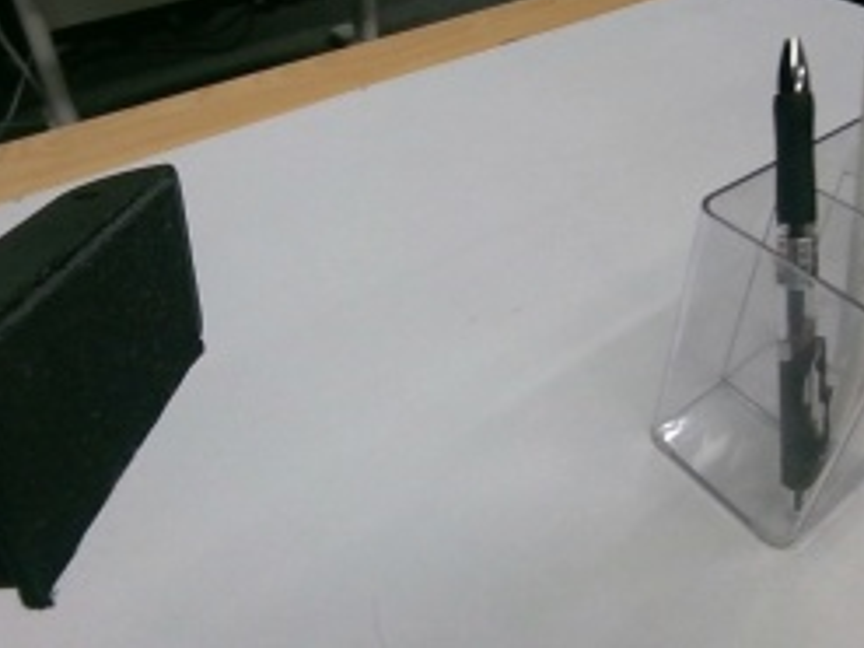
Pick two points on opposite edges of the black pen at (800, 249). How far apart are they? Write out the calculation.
Physical span ≈ 13.2 cm
Edge pixels: (796, 40), (805, 491)
Span in the image = √((805 − 796)² + (491 − 40)²) = 451 px
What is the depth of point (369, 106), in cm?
46.5
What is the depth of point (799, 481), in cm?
22.2
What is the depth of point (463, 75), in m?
0.503
